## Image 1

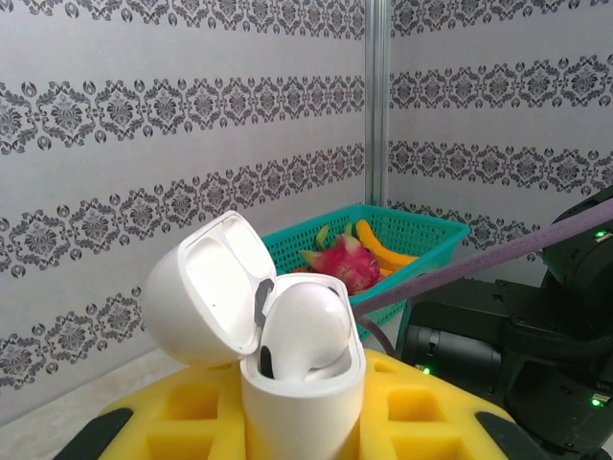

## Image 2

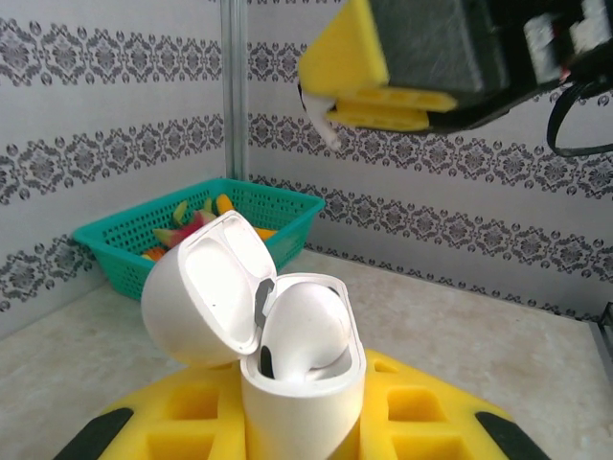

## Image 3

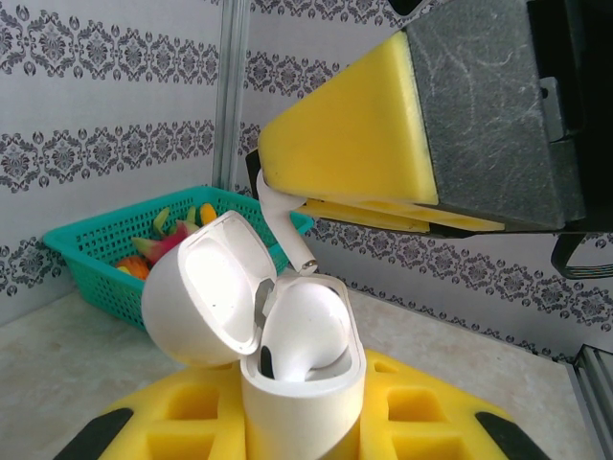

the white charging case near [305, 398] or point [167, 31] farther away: Point [167, 31].
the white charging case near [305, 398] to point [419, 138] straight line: 0.053 m.
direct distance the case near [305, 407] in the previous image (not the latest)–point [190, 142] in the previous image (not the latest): 0.721 m.
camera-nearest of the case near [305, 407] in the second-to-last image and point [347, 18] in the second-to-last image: The case near [305, 407] in the second-to-last image.
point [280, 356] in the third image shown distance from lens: 0.061 m.
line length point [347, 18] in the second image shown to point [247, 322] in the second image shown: 0.121 m.
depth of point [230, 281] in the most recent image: 0.070 m.
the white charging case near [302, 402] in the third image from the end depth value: 0.054 m.
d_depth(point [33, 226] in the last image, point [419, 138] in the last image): 0.405 m.
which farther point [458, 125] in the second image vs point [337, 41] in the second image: Point [458, 125] in the second image.
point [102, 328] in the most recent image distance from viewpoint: 0.499 m.
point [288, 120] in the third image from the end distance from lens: 0.657 m.
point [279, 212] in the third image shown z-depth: 0.097 m.
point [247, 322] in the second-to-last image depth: 0.066 m.
